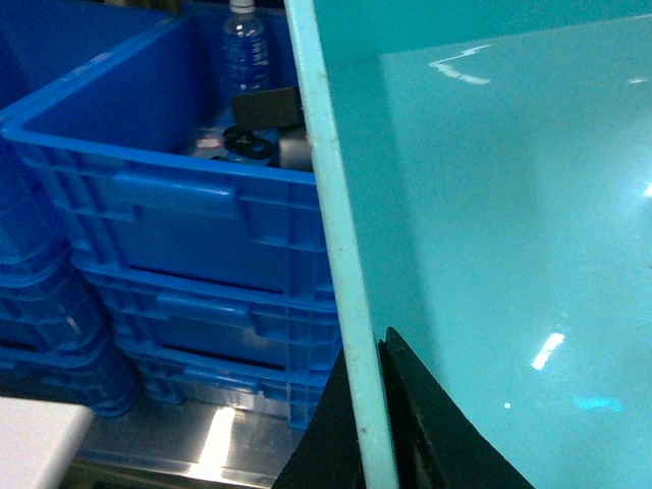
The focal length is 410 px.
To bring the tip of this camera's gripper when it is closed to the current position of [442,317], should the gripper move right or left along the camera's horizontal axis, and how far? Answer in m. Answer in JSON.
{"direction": "right", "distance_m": 0.031}

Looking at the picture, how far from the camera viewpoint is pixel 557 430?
15.0 cm

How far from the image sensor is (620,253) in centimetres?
16.3

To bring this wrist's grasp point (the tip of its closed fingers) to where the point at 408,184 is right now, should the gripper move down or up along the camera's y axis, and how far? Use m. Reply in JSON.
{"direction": "up", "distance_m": 0.049}

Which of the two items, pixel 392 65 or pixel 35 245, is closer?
pixel 392 65

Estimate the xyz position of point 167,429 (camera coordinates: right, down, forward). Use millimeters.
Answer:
(-257, 269, 628)

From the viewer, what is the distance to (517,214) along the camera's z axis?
0.16m

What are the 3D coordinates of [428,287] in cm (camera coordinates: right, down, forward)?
(3.5, 1.3, 15.4)

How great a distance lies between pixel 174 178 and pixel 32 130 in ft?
0.46

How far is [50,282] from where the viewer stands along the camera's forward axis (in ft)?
1.43

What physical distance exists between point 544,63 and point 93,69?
0.48m

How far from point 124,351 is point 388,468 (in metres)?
0.60

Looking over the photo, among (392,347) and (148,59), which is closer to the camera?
(392,347)

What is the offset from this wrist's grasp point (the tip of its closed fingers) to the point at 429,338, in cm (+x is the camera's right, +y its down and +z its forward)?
(2.6, 0.8, 5.0)

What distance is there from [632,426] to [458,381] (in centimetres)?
6.7

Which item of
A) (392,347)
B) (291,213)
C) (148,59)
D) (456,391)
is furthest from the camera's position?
(148,59)

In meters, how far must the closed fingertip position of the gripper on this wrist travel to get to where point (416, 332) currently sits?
0.05

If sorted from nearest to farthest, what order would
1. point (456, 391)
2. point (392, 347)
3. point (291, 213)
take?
point (392, 347) < point (456, 391) < point (291, 213)

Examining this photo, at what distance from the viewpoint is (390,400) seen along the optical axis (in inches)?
3.37

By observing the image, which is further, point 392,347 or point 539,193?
point 539,193

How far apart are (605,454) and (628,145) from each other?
122 millimetres

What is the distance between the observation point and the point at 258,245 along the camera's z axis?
1.224ft

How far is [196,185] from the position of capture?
329mm

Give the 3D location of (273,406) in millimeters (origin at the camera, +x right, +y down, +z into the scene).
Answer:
(-92, 228, 612)

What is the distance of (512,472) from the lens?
6.3 centimetres

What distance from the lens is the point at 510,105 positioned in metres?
0.17

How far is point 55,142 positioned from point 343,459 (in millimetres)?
379
